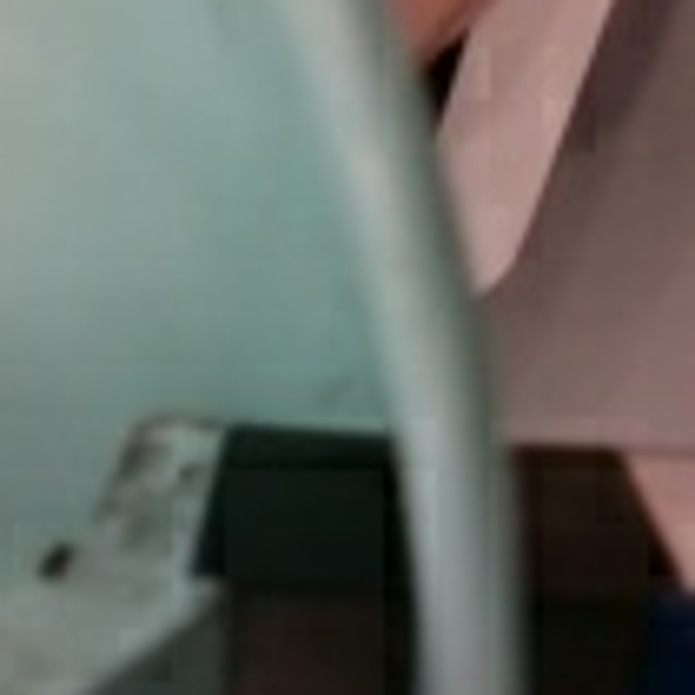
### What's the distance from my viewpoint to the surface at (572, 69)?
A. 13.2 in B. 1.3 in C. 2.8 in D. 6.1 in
D

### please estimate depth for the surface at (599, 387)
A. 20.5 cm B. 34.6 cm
A

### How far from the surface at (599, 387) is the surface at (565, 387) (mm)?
7 mm

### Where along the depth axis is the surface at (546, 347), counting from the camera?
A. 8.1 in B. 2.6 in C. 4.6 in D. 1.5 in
A

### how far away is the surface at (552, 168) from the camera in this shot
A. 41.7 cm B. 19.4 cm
B

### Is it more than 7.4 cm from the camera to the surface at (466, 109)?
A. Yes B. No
A

